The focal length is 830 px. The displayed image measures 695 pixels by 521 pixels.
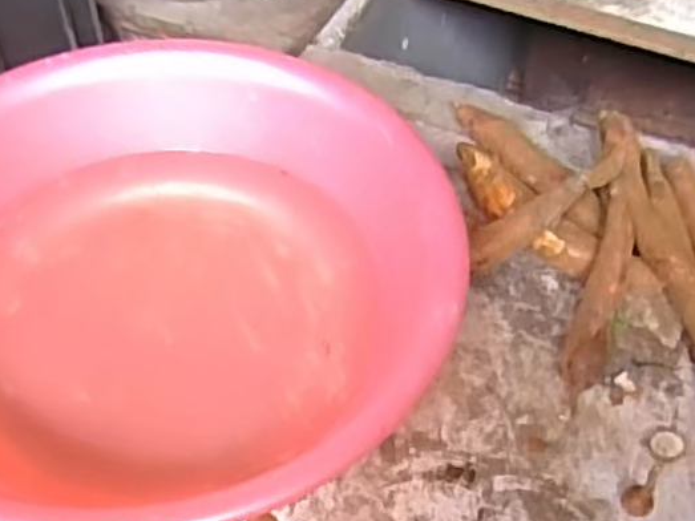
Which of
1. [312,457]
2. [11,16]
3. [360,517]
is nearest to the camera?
[312,457]

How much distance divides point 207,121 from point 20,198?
0.16 m

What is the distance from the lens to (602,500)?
21.57 inches

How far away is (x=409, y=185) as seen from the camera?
1.916 feet

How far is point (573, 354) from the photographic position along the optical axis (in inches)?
23.69

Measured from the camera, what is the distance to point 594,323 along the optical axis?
1.993ft

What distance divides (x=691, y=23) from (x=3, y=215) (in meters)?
0.63

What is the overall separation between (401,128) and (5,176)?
12.33 inches

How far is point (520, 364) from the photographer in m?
0.62

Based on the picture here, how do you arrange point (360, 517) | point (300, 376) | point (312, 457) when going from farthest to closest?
point (300, 376) → point (360, 517) → point (312, 457)

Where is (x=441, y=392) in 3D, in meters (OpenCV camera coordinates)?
(0.067, 0.096, 0.600)

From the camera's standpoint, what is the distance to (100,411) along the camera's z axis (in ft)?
1.85

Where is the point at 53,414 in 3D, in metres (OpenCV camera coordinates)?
(-0.201, 0.105, 0.553)

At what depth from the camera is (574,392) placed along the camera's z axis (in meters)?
0.60

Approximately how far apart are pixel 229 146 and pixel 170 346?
181mm

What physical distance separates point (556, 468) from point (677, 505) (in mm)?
78

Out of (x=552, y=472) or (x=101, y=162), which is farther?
(x=101, y=162)

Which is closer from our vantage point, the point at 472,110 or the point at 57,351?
the point at 57,351

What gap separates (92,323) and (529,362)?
12.87 inches

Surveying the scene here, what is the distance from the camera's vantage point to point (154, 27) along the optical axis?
85.5 centimetres

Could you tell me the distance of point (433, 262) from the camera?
0.54 meters

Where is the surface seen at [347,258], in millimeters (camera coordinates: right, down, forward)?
(-1, 0, 640)
